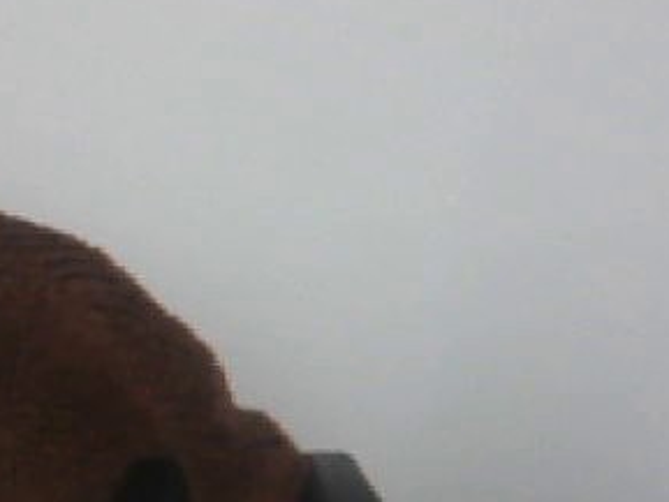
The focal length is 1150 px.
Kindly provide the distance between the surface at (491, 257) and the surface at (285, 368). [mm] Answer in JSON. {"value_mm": 59}
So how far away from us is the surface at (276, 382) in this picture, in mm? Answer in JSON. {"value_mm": 223}
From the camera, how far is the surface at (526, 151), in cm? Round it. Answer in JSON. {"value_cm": 28}
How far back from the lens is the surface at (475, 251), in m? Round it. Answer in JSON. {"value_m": 0.26}
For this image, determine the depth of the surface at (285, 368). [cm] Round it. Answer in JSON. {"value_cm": 23}
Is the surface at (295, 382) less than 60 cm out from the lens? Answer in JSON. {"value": true}
